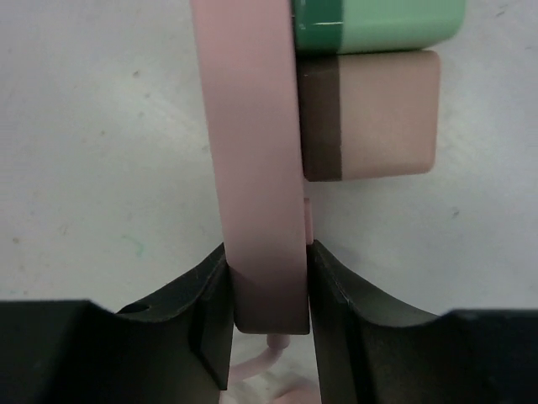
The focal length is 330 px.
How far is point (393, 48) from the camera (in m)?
0.100
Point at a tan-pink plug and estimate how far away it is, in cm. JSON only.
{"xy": [374, 114], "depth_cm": 10.5}
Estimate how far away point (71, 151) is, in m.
0.151
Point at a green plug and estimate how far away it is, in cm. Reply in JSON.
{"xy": [378, 21], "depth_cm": 9.0}
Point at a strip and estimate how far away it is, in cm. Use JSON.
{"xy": [252, 126], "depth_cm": 9.9}
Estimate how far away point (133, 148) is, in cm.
14.7
